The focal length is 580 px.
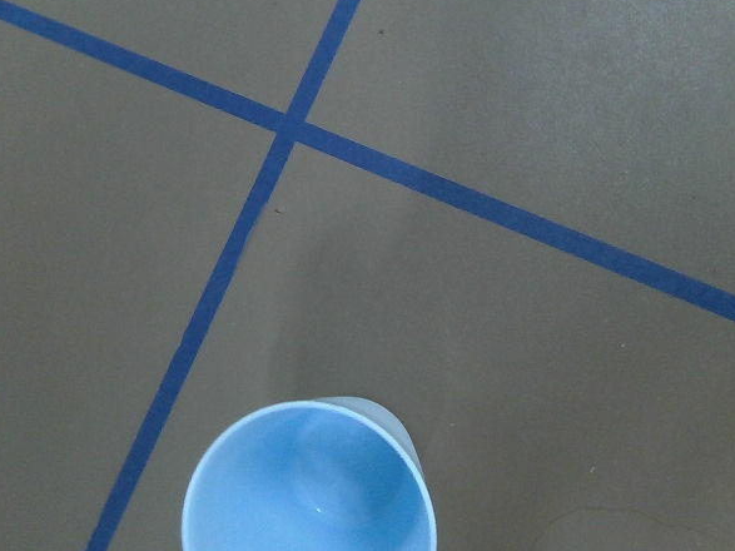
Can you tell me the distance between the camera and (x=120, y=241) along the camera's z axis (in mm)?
275

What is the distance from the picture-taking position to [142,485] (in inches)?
10.51

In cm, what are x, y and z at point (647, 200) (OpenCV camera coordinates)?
(11.9, -3.2, 24.4)

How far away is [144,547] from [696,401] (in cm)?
25.0

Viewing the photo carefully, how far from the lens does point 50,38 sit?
0.287 m

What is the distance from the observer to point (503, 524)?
244mm

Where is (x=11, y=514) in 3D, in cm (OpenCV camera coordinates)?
(-17.0, 11.4, 27.5)

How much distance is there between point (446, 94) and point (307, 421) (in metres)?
0.158

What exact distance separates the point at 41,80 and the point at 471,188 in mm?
219

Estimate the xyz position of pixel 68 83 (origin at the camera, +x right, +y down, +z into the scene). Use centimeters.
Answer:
(-14.8, -9.5, 28.4)

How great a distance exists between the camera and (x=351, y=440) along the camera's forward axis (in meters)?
0.251

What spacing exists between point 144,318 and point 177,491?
0.265ft

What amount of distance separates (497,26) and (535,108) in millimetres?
41

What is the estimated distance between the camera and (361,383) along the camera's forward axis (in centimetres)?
25.6

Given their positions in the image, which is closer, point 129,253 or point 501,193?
point 501,193

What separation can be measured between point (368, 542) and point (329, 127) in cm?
18.2

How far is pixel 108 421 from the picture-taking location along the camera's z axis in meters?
0.271

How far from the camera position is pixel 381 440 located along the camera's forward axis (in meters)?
0.249

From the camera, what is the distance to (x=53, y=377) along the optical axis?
0.906 ft

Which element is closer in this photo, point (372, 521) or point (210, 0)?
point (372, 521)

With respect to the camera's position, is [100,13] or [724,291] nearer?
[724,291]
